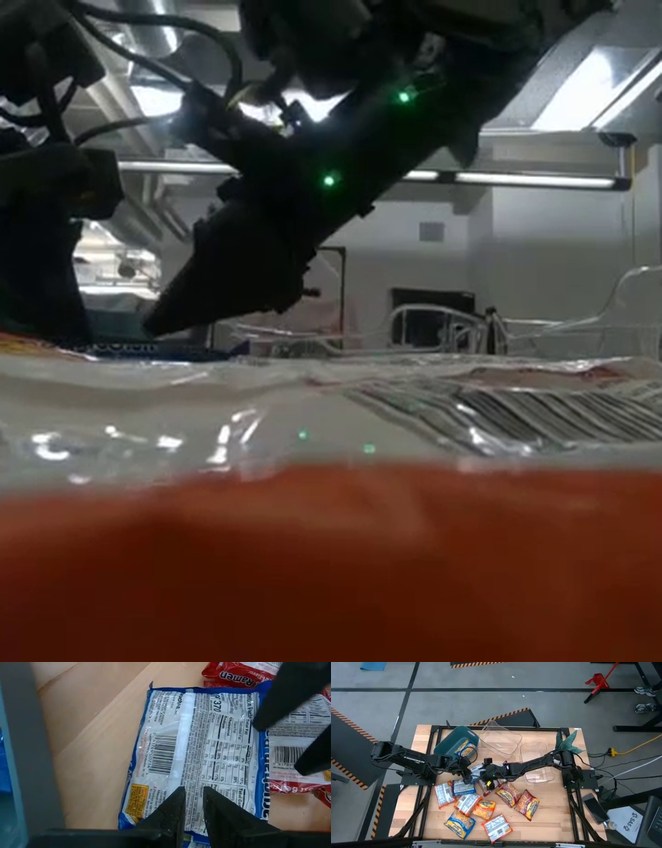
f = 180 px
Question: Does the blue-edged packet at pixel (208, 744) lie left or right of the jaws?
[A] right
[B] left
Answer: [A]

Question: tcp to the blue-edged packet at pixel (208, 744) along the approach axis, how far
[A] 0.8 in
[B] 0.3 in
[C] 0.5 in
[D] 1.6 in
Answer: [D]

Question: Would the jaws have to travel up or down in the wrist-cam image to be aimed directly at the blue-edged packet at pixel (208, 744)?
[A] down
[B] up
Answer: [B]

